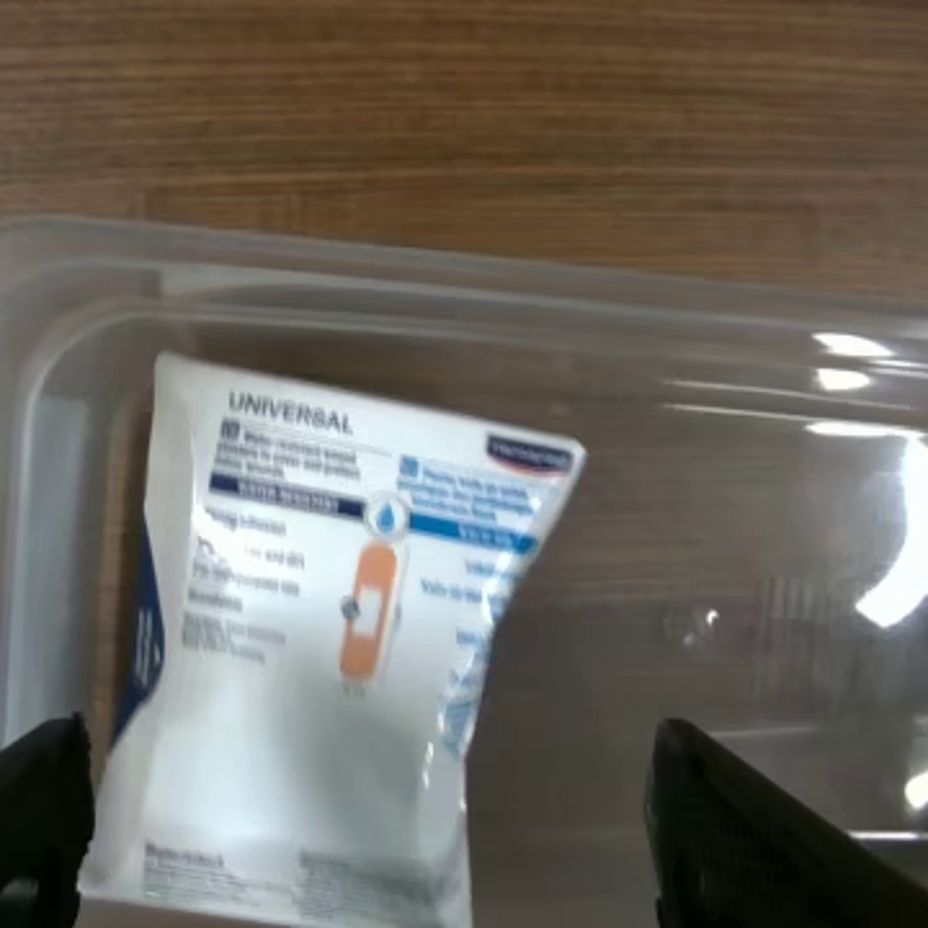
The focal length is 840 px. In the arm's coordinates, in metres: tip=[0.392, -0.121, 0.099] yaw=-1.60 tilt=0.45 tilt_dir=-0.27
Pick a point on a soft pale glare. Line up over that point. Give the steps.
Soft pale glare: pixel (851, 346)
Going straight down, the gripper lands at: (330, 633)
Gap right in the image ≈ 0.140 m
Gap up in the image ≈ 0.065 m
Image right, in the arm's axes = (cos(yaw), sin(yaw)) = (cos(-1.60), sin(-1.60)) = (-0.029, -1.000)
Image up, in the arm's axes = (-sin(yaw), cos(yaw)) = (1.000, -0.029)
Move = gap right × image right + gap up × image up = 0.140 × (-0.029, -1.000) + 0.065 × (1.000, -0.029) = (0.061, -0.142) m
Target = tip + move = (0.392, -0.121) + (0.061, -0.142) = (0.453, -0.263) m
Length of the move = √(0.061² + (-0.142)²) = 0.155 m
Lined up to begin with (within 0.02 m)? 0.155 ≥ 0.02, so no
